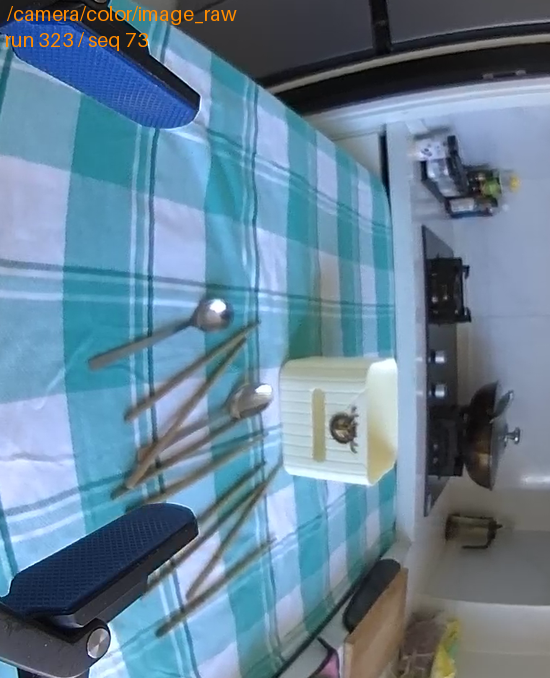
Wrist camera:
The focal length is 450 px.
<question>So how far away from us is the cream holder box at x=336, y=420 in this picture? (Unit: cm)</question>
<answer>55.2</answer>
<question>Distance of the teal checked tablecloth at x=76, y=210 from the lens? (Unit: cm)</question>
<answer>33.1</answer>
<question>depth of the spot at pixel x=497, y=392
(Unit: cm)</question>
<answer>111.8</answer>
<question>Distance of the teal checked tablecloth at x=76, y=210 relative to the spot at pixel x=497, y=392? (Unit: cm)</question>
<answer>113.3</answer>
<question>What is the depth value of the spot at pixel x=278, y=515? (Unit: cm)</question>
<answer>59.0</answer>
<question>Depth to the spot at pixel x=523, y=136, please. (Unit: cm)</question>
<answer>96.3</answer>
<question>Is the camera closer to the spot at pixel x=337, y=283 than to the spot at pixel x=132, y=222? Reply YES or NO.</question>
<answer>NO</answer>
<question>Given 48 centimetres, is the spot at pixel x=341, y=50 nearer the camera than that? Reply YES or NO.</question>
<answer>NO</answer>
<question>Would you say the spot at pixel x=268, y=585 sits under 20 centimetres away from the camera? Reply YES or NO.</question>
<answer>NO</answer>
